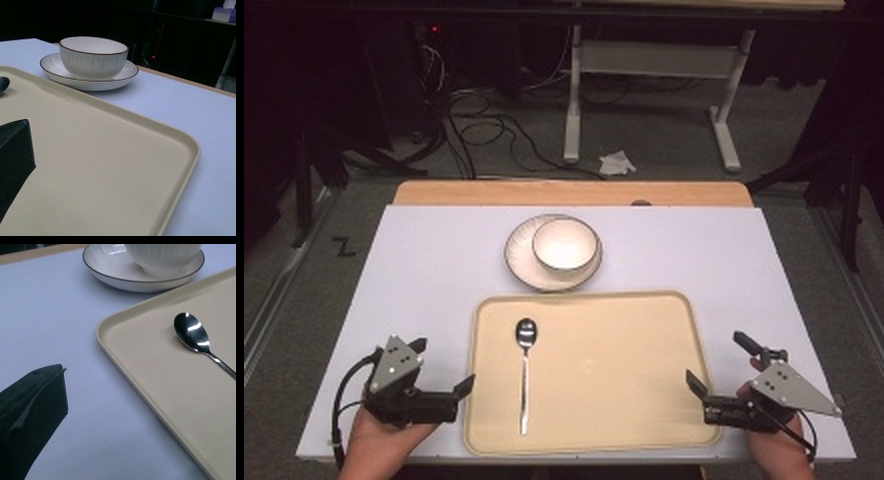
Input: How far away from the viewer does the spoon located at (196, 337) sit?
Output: 224 mm
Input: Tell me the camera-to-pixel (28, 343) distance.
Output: 255 mm
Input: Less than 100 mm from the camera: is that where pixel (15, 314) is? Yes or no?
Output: No
